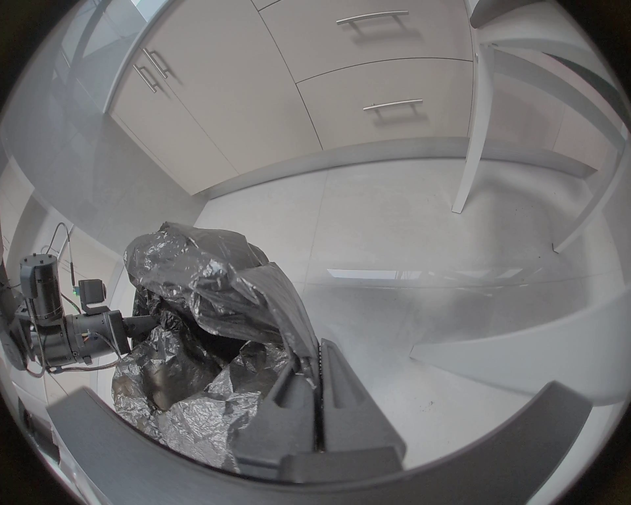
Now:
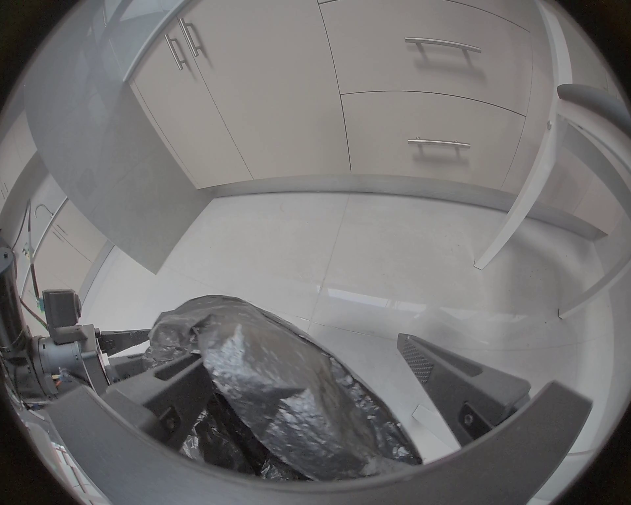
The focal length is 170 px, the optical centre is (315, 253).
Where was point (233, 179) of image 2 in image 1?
[222, 179]
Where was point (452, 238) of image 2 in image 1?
[427, 190]
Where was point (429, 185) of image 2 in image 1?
[398, 147]
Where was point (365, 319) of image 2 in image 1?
[352, 273]
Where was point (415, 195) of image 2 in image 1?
[389, 159]
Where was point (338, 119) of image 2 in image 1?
[299, 104]
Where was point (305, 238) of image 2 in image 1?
[292, 216]
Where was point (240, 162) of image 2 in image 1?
[224, 161]
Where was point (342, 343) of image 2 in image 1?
[334, 297]
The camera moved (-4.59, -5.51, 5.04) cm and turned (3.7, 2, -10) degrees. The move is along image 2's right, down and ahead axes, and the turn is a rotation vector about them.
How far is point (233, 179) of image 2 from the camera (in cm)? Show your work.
Match in image 1: (222, 179)
Lens distortion: too large to triangulate
Depth by eye ≈ 63.9 cm
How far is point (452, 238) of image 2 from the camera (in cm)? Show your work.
Match in image 1: (427, 190)
Lens distortion: too large to triangulate
Depth by eye ≈ 40.1 cm
